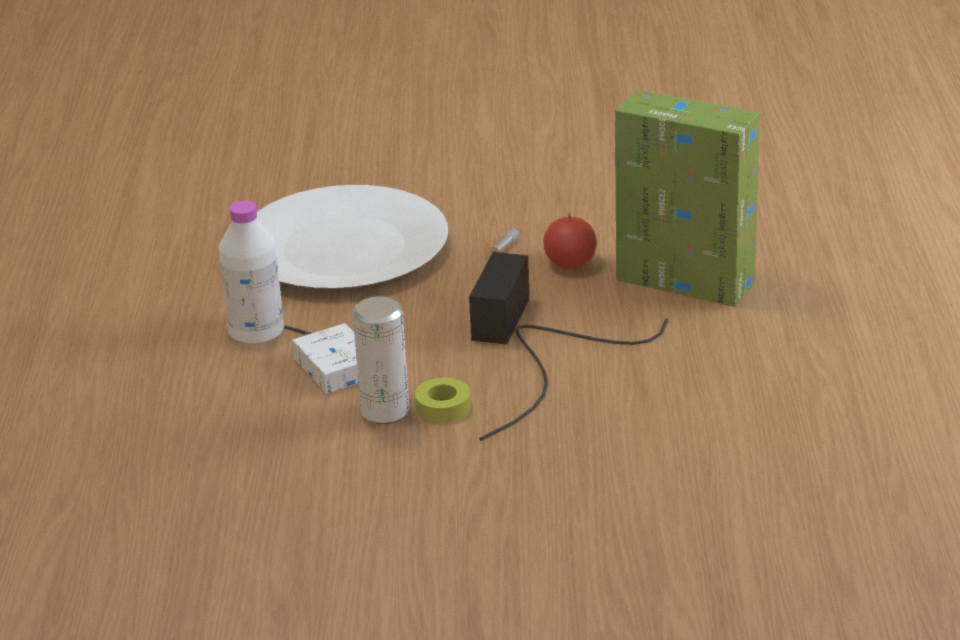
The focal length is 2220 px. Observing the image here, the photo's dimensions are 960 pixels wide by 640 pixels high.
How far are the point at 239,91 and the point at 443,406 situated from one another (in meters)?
0.90

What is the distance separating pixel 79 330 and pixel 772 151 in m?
0.94

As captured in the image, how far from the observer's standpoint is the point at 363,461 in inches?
92.07

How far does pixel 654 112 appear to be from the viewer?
2.51 meters

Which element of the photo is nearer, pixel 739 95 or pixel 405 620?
pixel 405 620

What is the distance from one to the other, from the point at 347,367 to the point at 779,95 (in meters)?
0.90

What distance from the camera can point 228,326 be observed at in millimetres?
2563

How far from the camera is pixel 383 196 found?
9.218 feet

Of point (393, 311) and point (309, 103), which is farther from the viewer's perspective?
point (309, 103)

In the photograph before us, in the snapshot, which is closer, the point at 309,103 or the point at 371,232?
the point at 371,232

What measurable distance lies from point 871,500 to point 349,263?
29.73 inches

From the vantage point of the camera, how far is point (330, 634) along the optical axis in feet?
6.88

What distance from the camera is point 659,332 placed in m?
2.53

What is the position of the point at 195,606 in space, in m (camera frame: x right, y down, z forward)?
(-0.275, 0.277, 2.141)

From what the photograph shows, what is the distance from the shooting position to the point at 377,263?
268.8cm

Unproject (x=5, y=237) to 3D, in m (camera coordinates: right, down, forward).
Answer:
(-0.597, -0.104, 2.790)

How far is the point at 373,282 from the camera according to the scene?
8.588ft
